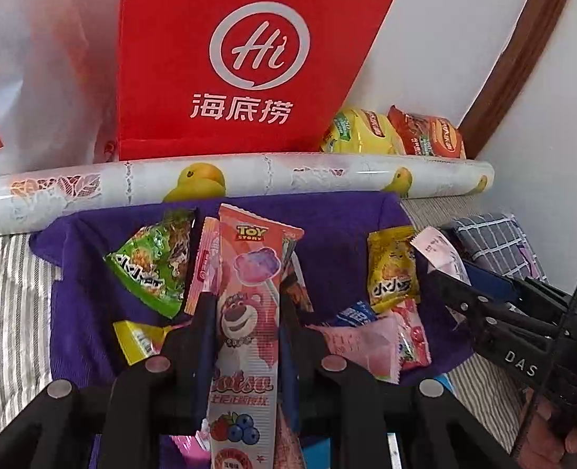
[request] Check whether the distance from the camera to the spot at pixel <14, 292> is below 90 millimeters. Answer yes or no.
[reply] no
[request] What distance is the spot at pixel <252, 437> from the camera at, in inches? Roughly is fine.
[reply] 3
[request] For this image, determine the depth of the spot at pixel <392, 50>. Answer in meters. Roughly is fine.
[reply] 0.42
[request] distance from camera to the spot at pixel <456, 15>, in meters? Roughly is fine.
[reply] 0.39
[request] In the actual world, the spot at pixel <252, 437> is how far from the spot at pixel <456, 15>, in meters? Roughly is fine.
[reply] 0.59
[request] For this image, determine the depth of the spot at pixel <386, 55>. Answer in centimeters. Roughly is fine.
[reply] 42
